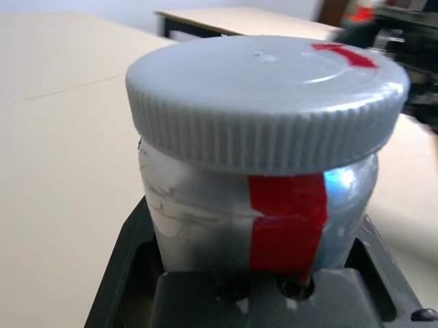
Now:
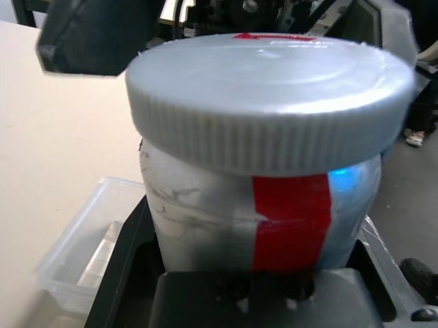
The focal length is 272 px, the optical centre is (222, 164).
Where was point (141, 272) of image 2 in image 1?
on the gripper
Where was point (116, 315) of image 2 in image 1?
on the gripper
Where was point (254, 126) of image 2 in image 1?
moved
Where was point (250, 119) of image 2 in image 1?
moved
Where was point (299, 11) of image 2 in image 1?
out of view
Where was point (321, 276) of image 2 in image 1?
on the gripper
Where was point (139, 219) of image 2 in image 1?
on the gripper
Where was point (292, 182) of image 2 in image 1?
on the gripper
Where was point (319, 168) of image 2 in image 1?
on the gripper
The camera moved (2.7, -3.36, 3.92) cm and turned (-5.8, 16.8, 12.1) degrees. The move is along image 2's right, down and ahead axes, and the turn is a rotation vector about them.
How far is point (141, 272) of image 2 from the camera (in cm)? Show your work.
In image 1: it moves with the camera, so can't triangulate
Depth ≈ 8.0 cm
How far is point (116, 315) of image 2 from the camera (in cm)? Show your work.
In image 1: it moves with the camera, so can't triangulate
Depth ≈ 6.6 cm
